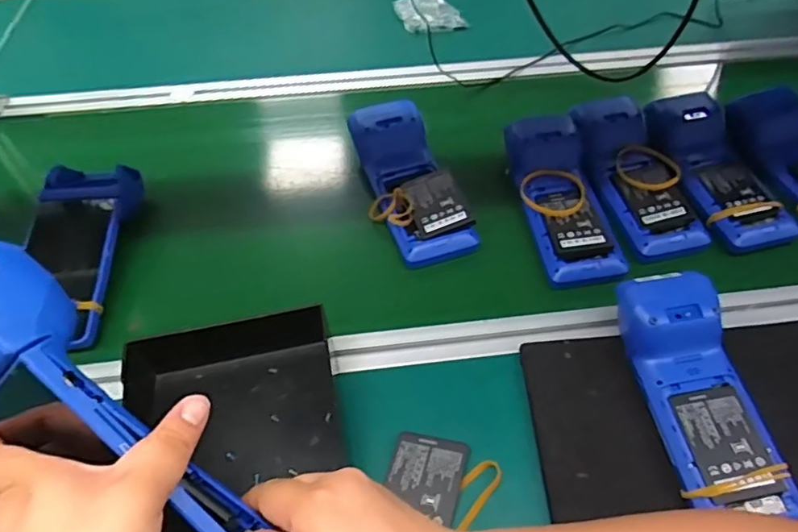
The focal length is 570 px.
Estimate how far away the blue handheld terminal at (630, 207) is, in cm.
63.9
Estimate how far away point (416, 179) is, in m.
0.601
